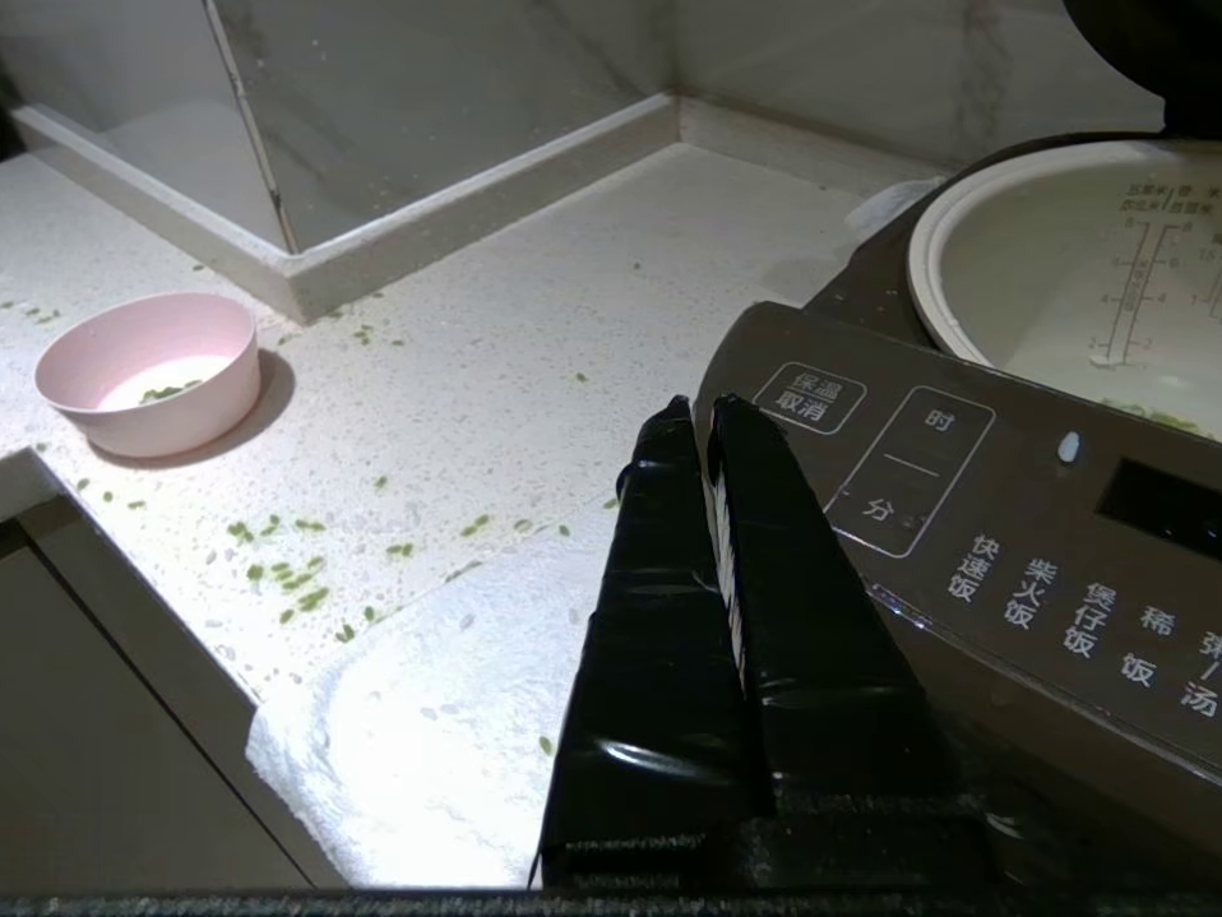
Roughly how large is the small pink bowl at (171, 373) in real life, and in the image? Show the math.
True size ≈ 12.6 cm
Edge pixels: (45, 398), (258, 356)
Size in the image = √((258 - 45)² + (398 - 356)²) = 217 px
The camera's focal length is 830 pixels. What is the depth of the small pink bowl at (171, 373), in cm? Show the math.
Depth = focal length × true size / size in the image = 830 × 12.6 / 217 = 48.2 cm
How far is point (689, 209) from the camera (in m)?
0.691
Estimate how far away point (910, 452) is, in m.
0.176
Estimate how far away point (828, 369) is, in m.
0.196
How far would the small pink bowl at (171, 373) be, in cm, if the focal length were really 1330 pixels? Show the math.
Depth = focal length × true size / size in the image = 1330 × 12.6 / 217 = 77.2 cm
